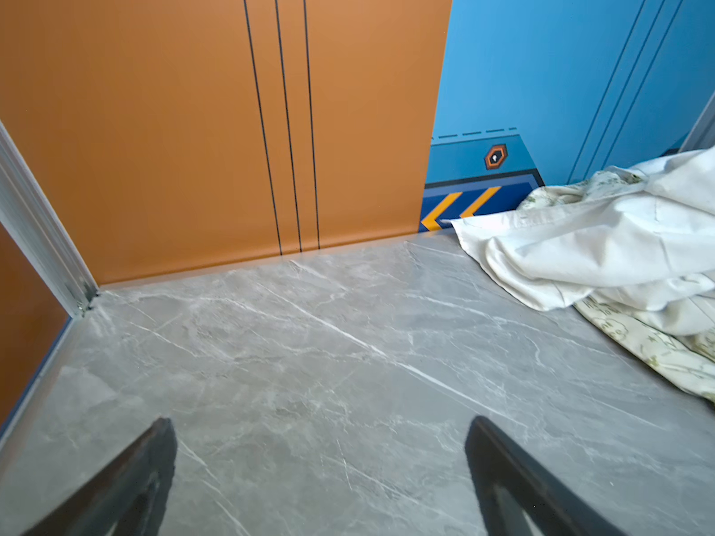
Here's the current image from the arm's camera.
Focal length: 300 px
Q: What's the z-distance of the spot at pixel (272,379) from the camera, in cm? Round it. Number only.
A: 34
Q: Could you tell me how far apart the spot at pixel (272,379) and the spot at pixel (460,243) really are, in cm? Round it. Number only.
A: 35
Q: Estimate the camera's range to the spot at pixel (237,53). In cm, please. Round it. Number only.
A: 37
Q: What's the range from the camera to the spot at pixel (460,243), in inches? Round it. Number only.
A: 20
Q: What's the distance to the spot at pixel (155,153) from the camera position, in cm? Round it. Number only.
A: 40
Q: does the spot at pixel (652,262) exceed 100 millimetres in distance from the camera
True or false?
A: True.
